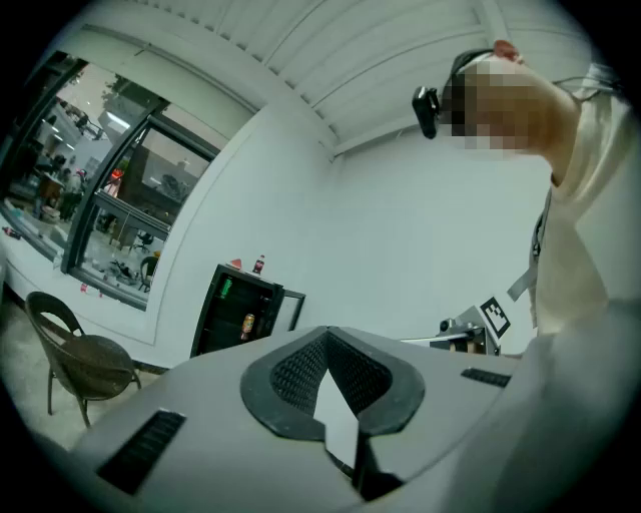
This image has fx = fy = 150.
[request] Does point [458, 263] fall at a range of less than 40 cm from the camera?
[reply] no
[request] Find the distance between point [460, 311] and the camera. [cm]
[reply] Maybe 54.8 cm.
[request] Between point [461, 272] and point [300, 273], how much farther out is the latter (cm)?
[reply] About 70.6 cm further away.
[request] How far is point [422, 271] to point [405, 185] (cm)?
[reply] About 68.0 cm apart.
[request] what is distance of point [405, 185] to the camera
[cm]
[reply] That's 101.7 cm.
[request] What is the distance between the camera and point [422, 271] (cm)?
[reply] I'd estimate 74.2 cm.
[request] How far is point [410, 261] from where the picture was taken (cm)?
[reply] It's about 80.5 cm away.
